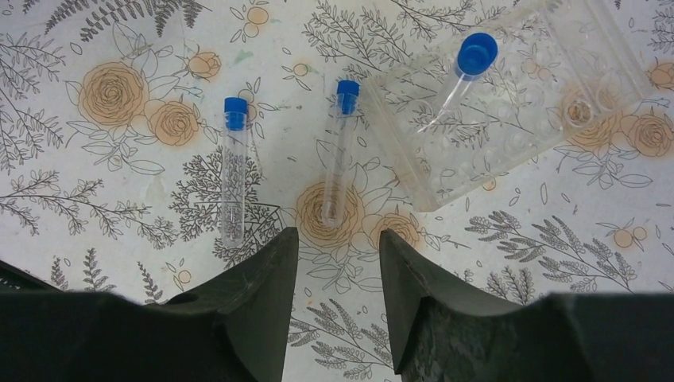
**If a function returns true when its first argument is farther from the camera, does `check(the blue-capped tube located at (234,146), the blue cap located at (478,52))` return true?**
yes

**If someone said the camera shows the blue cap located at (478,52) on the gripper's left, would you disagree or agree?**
disagree

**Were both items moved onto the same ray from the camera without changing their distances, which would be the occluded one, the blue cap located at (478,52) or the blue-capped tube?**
the blue-capped tube

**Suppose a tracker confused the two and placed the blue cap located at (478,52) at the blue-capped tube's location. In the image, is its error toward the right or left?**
left

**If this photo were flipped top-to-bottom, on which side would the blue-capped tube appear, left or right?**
left

